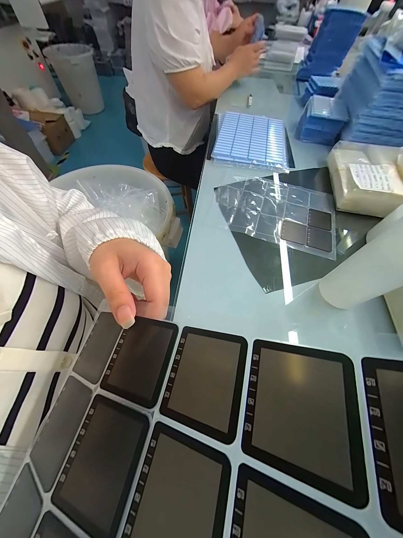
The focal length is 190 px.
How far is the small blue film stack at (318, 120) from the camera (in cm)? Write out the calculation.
Edges: (333, 97), (314, 144)
Physical size ≈ 15.3 cm
Size in the image = √((333 - 314)² + (144 - 97)²) = 51 px
Distance from the camera = focal length × physical size / size in the image = 190 × 15.3 / 51 = 57.0 cm
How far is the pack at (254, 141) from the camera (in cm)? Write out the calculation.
Edges: (211, 151), (289, 167)
Physical size ≈ 23.9 cm
Size in the image = √((289 - 211)² + (167 - 151)²) = 80 px
Distance from the camera = focal length × physical size / size in the image = 190 × 23.9 / 80 = 56.8 cm
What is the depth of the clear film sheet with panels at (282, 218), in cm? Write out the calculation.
Edges: (214, 195), (335, 228)
Physical size ≈ 28.8 cm
Size in the image = √((335 - 214)² + (228 - 195)²) = 125 px
Distance from the camera = focal length × physical size / size in the image = 190 × 28.8 / 125 = 43.8 cm
